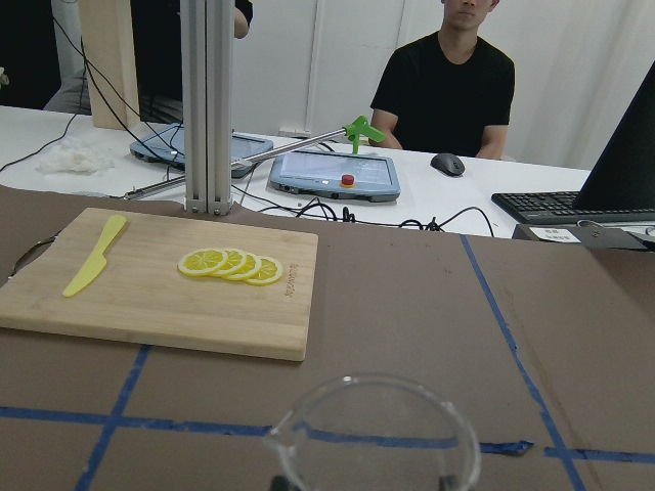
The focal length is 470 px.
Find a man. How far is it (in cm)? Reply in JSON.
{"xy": [444, 94], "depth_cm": 162.8}
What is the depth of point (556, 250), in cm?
75.1
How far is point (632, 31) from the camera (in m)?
1.99
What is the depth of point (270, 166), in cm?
117.2
